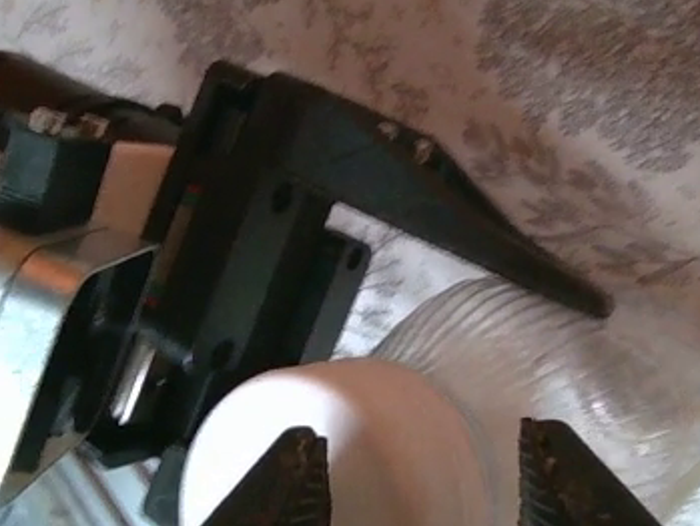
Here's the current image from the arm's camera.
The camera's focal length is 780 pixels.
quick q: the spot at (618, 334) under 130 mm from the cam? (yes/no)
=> no
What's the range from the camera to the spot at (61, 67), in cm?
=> 46.7 cm
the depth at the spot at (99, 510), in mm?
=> 427 mm
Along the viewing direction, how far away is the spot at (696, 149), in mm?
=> 262 mm
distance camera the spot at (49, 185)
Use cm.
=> 12.7 cm
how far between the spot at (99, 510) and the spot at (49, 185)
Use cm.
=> 34.1 cm
